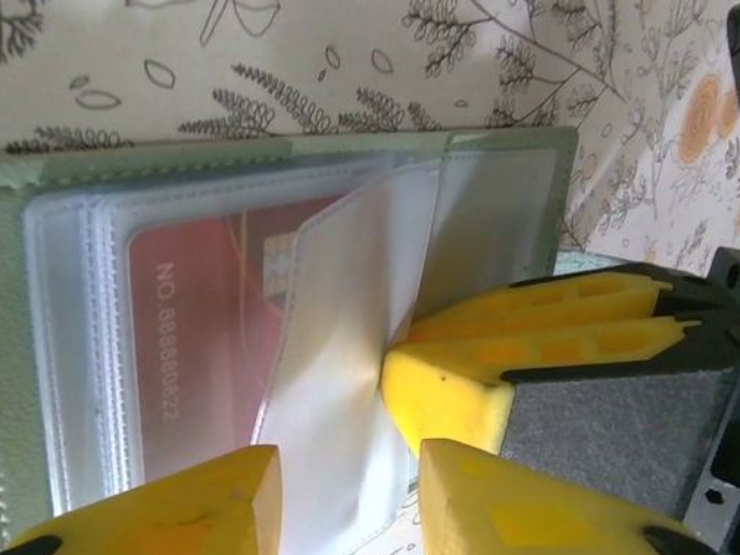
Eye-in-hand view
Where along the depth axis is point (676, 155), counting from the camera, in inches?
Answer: 9.8
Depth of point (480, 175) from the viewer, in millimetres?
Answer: 141
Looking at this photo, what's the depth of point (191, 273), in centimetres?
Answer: 8.6
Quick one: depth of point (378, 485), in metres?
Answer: 0.154
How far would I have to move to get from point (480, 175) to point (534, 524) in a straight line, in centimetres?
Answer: 8.7
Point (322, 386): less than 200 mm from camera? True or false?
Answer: true
